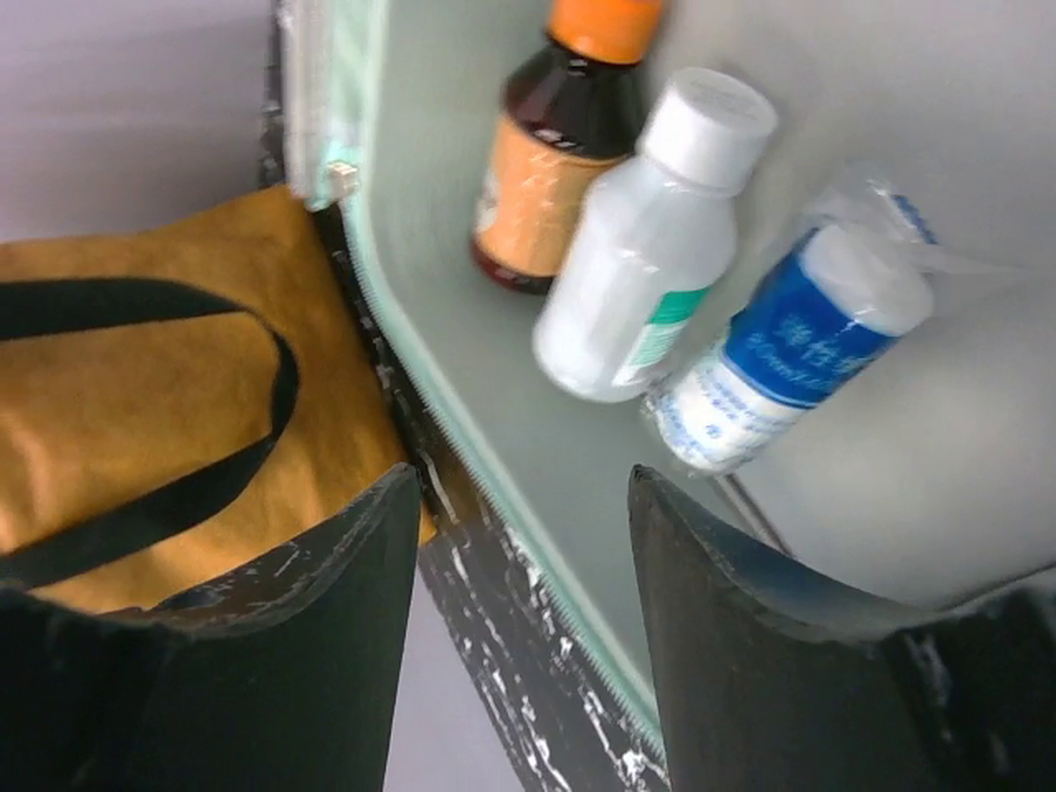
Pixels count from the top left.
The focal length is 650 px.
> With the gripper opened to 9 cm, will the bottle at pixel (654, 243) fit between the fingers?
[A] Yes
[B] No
[A] Yes
